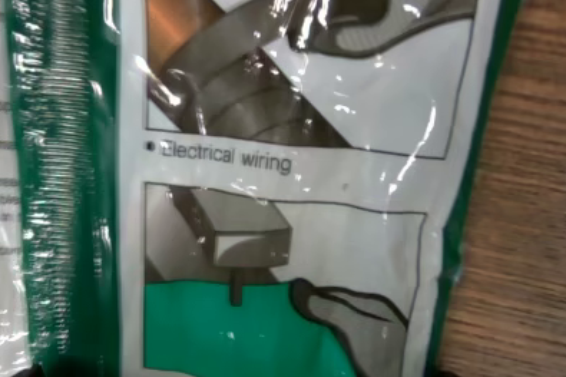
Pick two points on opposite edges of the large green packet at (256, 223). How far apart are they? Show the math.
Actual size ~ 8.2 cm
Endpoints: (23, 223), (463, 223)
Apparent size = 463 - 23 = 440 px
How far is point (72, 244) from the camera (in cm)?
8.7
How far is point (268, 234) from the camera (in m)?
0.081
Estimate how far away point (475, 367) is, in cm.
9.5
